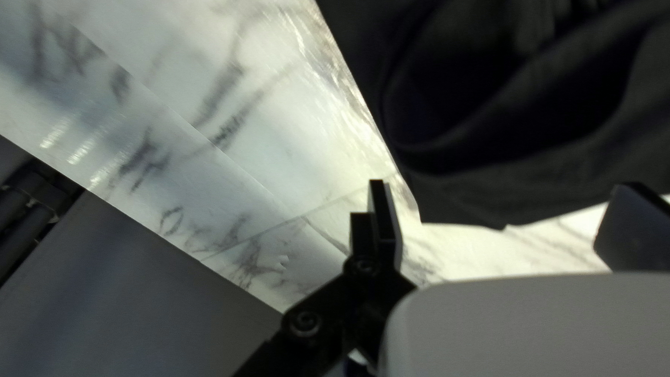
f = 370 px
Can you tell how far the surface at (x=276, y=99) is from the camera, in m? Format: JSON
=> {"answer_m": 0.254}
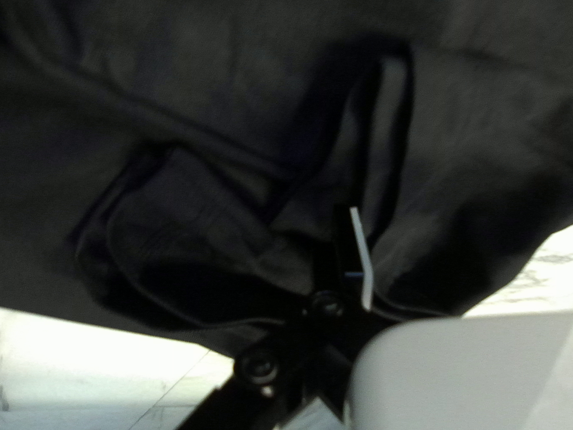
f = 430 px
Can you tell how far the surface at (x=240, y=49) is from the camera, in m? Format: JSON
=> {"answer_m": 0.119}
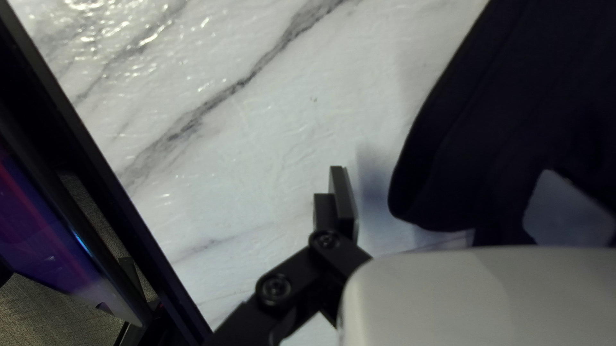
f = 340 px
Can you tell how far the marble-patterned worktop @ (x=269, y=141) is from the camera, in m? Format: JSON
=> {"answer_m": 0.181}
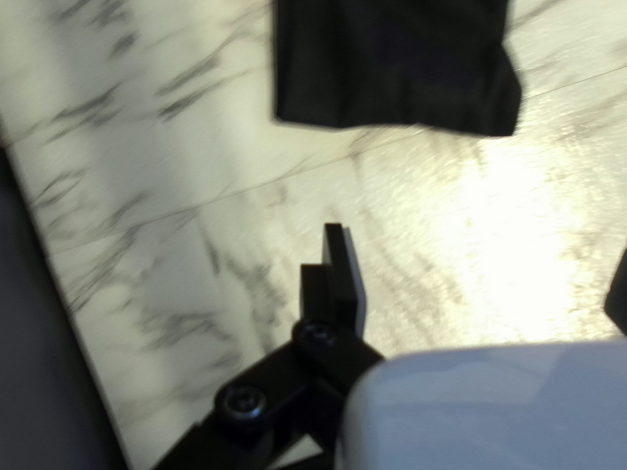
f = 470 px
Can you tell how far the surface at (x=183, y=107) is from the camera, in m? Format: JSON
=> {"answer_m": 0.478}
